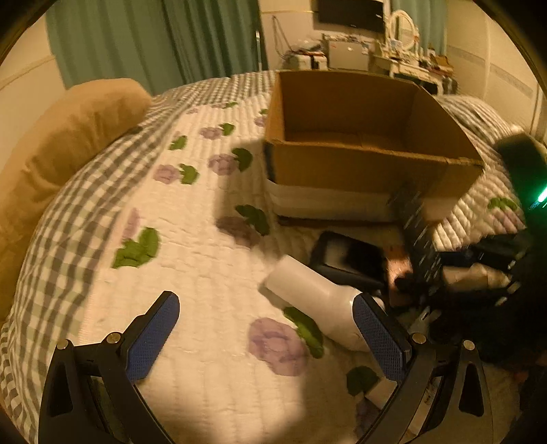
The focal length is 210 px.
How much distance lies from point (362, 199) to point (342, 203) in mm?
18

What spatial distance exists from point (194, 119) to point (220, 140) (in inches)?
4.21

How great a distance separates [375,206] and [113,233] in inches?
8.58

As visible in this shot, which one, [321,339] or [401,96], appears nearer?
[321,339]

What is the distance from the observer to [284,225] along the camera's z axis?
0.731ft

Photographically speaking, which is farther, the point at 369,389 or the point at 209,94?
the point at 209,94

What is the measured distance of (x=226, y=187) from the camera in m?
0.24

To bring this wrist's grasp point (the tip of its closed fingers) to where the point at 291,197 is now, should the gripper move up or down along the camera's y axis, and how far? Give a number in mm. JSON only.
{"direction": "up", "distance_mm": 66}

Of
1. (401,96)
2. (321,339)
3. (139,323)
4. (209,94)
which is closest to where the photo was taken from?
(139,323)

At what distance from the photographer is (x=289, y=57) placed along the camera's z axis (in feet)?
4.83

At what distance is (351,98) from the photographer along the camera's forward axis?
24.0cm

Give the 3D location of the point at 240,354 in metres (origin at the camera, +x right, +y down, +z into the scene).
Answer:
(-0.015, 0.072, 0.111)

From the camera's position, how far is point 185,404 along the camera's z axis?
0.07 meters

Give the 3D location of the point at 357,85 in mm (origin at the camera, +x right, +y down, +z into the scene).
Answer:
(130, -209, 220)

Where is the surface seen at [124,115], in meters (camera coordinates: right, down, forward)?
(-0.184, -0.155, 0.196)

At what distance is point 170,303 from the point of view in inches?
3.74

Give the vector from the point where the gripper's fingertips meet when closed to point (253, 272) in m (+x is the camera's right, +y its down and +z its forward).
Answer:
(-0.010, -0.002, 0.044)

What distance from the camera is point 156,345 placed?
0.245 ft

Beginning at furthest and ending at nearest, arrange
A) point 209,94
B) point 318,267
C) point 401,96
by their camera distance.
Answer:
point 209,94
point 401,96
point 318,267

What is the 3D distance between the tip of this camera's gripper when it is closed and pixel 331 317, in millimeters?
52

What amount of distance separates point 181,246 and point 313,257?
110mm

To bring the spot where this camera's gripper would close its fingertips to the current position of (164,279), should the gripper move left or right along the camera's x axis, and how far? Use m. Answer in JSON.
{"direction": "left", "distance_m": 0.066}

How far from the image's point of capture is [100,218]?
134mm

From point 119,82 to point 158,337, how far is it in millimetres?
313

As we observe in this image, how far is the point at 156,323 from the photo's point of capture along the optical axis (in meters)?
0.08

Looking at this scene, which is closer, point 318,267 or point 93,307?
point 93,307

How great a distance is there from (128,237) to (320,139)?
0.29 m
